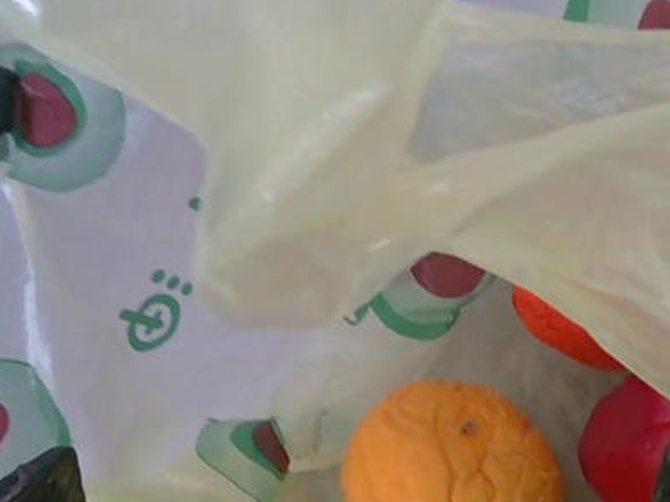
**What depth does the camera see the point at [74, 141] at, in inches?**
6.5 inches

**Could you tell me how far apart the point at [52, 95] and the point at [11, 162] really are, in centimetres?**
1.9 centimetres

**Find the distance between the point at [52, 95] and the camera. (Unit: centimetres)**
16.2 centimetres

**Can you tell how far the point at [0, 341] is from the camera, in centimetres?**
16.8 centimetres

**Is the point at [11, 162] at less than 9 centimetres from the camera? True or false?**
false

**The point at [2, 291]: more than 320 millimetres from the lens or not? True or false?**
false

